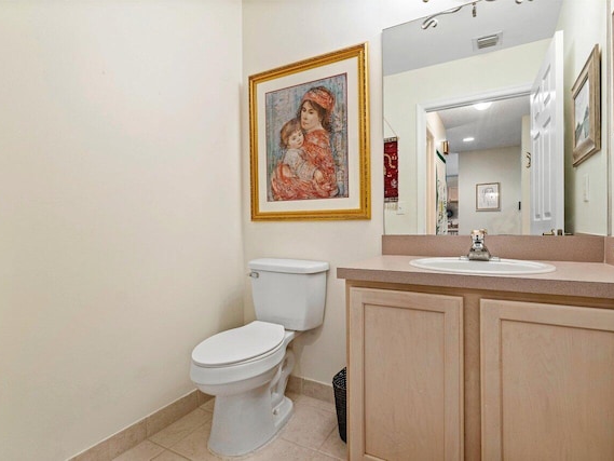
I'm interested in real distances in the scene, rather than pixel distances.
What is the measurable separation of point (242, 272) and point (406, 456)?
4.60 ft

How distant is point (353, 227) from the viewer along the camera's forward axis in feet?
6.01

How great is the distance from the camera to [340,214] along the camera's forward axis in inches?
73.1

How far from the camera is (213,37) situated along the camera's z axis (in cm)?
201

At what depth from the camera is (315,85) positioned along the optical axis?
1.92m

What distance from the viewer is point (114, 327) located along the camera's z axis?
60.3 inches

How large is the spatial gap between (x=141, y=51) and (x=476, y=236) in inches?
69.8

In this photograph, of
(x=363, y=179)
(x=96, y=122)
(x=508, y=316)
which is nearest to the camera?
(x=508, y=316)

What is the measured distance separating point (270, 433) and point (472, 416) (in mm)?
960

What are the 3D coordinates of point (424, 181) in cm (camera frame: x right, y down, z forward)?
(59, -24, 169)

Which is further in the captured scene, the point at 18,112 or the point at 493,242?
the point at 493,242

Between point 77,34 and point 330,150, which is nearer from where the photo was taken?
point 77,34

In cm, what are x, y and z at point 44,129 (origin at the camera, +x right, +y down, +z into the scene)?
(-100, -39, 131)

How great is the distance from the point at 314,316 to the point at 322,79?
132 cm

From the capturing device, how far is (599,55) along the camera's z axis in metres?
1.22

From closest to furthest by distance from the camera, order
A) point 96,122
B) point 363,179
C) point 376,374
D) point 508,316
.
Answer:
point 508,316, point 376,374, point 96,122, point 363,179

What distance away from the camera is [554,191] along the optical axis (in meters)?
1.41

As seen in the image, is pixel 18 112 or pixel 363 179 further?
pixel 363 179

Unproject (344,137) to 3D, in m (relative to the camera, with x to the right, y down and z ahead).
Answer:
(0.21, -0.51, 1.84)

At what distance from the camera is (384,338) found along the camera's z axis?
1.21 metres

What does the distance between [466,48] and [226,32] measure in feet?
4.61

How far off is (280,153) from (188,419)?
5.12ft

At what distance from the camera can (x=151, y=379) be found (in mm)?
1685
